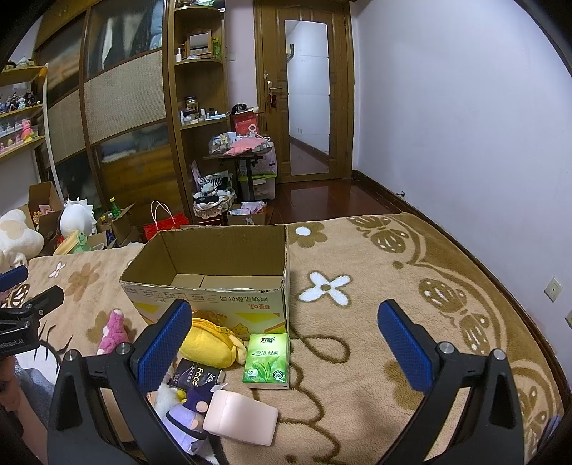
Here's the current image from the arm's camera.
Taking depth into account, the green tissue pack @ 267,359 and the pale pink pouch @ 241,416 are 8.9 centimeters apart.
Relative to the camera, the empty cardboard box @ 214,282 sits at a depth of 39.8 centimeters.
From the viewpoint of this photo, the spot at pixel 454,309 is 28.9 centimeters away.
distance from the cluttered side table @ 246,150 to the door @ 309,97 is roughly 108.9 centimeters
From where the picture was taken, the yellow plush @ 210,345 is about 23.5 centimeters away.
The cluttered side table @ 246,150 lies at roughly 114.1 centimeters from the camera.
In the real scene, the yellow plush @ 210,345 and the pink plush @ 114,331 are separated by 17.7 centimeters, point to point.
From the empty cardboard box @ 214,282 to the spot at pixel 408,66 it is 176.2 centimeters.
